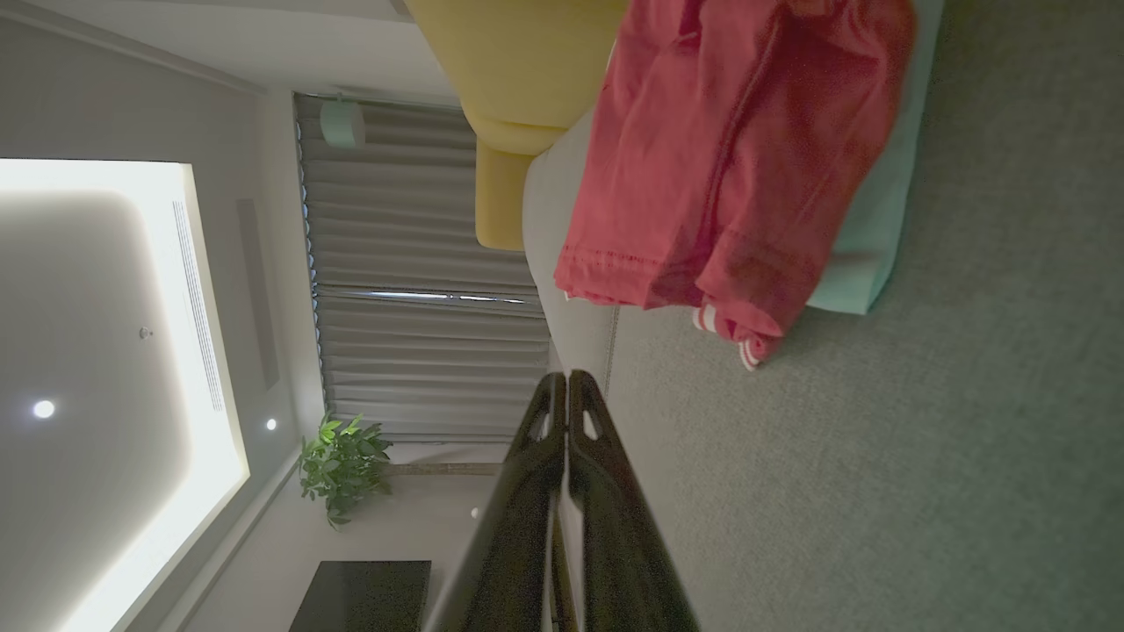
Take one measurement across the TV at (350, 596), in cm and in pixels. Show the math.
True size: about 70.3 cm
Edges: (305, 596), (426, 596)
Size in the image = 426 - 305 = 121 px
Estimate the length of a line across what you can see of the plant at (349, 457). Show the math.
True size: about 68.2 cm
Edges: (302, 492), (378, 437)
Size in the image = sqrt((378 - 302)^2 + (492 - 437)^2) = 94 px
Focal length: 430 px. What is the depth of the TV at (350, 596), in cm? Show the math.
Depth = focal length * true size / size in the image = 430 * 70.3 / 121 = 249.8 cm
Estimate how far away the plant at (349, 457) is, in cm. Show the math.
Depth = focal length * true size / size in the image = 430 * 68.2 / 94 = 312.0 cm
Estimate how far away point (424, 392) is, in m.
4.079
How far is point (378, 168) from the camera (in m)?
3.351
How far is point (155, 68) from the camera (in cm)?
215.1
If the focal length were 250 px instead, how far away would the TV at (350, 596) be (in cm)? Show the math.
Depth = focal length * true size / size in the image = 250 * 70.3 / 121 = 145.2 cm
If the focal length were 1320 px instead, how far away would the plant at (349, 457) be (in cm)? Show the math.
Depth = focal length * true size / size in the image = 1320 * 68.2 / 94 = 957.7 cm
